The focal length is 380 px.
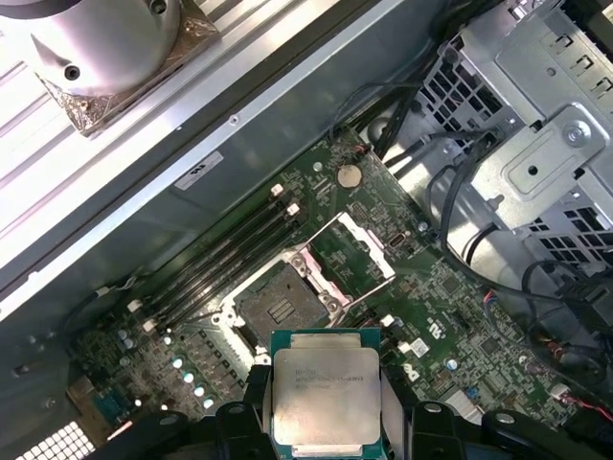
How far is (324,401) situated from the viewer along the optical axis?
15.2 centimetres

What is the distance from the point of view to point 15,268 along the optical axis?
0.555 feet

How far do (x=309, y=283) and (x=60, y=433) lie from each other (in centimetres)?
20.4

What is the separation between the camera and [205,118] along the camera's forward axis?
0.17 metres

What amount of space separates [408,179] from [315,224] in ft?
0.30

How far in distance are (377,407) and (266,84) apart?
0.15 m

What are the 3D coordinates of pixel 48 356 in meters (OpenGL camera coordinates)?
(-0.174, -0.083, -0.256)

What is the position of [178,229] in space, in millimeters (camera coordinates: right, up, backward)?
(-91, 3, -276)

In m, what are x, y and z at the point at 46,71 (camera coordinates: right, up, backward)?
(-0.216, 0.136, -0.314)

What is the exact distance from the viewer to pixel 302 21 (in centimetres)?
34.9

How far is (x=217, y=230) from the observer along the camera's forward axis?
31.9 cm

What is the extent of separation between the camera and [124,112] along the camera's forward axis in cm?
35.0

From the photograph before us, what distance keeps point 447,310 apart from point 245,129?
0.742 ft

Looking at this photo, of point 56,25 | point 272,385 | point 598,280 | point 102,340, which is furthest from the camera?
point 102,340

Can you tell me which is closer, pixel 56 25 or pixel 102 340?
pixel 56 25

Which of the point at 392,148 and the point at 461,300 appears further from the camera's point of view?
the point at 392,148

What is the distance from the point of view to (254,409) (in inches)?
4.38

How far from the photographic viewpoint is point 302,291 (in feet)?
1.02

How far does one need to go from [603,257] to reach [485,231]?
82mm

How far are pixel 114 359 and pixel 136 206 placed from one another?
202 millimetres

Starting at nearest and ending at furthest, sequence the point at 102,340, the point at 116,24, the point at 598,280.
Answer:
1. the point at 598,280
2. the point at 116,24
3. the point at 102,340

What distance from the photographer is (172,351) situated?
1.027ft

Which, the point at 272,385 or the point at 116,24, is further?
the point at 116,24
